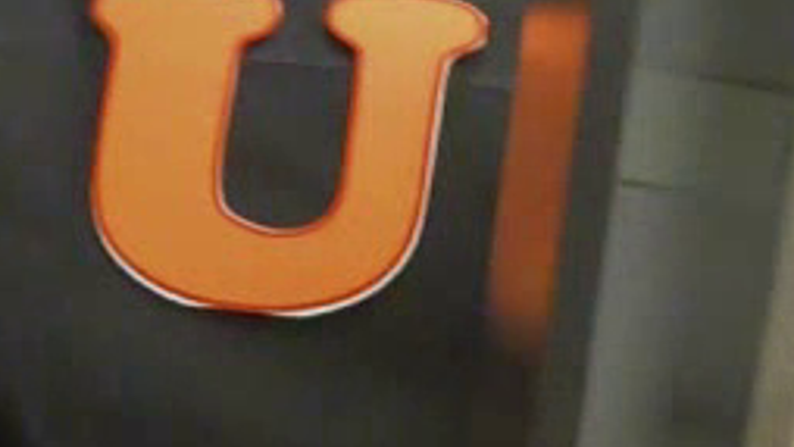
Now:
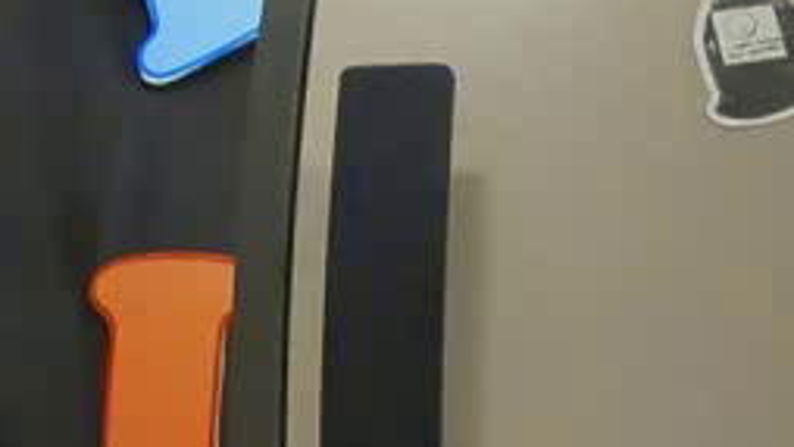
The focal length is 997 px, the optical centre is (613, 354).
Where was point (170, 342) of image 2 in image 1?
[180, 62]
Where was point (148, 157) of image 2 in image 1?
out of view
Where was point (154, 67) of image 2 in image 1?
out of view
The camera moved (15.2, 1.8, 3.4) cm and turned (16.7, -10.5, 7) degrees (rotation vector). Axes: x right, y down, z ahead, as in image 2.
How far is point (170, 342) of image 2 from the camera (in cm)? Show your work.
Same point in image 1: (180, 62)
Lens distortion: too large to triangulate
Depth by eye: about 77.3 cm
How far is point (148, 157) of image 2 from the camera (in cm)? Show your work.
Same point in image 1: out of view, so can't triangulate
Depth by eye: about 80.9 cm
